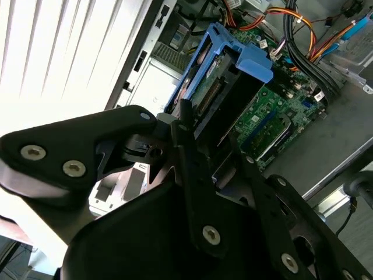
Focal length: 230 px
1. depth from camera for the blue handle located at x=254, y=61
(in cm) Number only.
11.4
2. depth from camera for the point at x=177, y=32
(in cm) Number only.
26.5
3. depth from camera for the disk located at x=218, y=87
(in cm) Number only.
12.8
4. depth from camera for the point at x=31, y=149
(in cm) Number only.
6.8
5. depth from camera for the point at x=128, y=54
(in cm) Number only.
26.1
